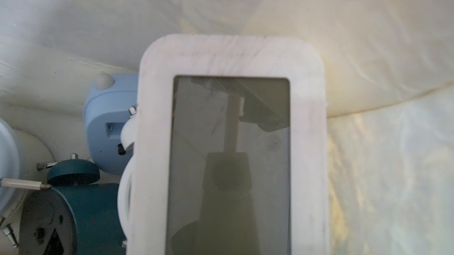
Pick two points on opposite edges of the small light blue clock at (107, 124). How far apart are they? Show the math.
Real size ~ 7.5 cm
Opposite edges: (104, 171), (112, 76)
Size in the image = sqrt((112 - 104)**2 + (171 - 76)**2) = 95 px
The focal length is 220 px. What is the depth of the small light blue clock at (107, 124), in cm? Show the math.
Depth = focal length * real size / size in the image = 220 * 7.5 / 95 = 17.4 cm
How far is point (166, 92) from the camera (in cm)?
7.6
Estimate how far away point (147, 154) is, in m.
0.074
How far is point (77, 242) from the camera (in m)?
0.134
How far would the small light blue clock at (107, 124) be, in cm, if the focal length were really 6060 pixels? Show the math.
Depth = focal length * real size / size in the image = 6060 * 7.5 / 95 = 478.4 cm
